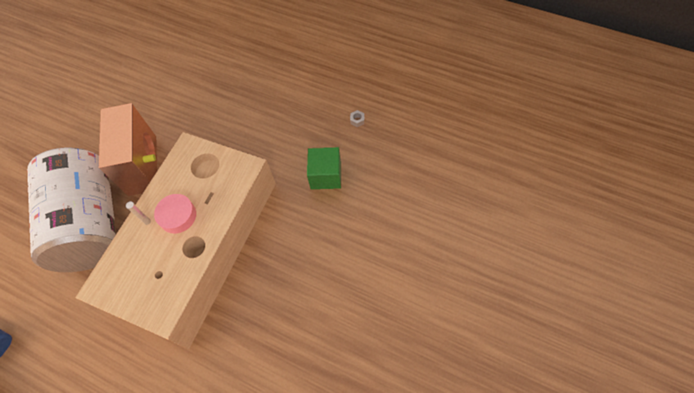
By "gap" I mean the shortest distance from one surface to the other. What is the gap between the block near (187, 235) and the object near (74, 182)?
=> 0.3 inches
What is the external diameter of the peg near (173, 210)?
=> 1.4 inches
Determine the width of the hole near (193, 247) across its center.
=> 0.9 inches
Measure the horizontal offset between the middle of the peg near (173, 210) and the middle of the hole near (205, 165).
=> 2.3 inches
